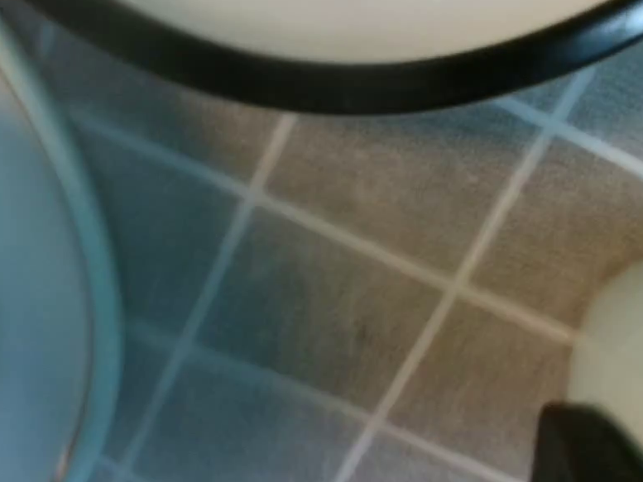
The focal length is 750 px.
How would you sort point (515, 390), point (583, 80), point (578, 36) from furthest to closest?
point (515, 390) → point (583, 80) → point (578, 36)

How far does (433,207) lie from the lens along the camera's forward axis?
0.151 metres

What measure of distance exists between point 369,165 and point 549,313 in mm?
50

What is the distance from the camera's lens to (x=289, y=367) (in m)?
0.164

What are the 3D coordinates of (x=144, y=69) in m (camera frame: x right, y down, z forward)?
(-0.028, -0.028, 0.123)

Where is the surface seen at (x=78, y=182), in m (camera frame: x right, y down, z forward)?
(-0.044, -0.011, 0.138)

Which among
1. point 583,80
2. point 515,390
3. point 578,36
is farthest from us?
point 515,390

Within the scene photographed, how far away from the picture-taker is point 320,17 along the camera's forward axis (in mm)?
126

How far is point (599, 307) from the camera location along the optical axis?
15.0 cm

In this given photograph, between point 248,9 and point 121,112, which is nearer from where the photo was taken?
point 248,9

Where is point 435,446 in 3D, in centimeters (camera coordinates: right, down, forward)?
(2.6, 4.7, 16.9)

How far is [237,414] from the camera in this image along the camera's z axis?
0.553ft

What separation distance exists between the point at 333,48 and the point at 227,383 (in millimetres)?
79

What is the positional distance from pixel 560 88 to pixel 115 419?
119 mm

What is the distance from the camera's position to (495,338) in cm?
15.9

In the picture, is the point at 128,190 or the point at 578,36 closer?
the point at 578,36

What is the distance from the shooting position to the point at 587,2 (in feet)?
0.386

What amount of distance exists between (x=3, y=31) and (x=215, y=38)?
0.040 metres

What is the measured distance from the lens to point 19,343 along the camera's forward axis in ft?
0.489

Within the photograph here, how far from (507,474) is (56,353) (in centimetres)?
10.2

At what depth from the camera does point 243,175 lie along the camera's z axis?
151 mm

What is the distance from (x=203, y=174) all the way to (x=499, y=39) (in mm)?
63
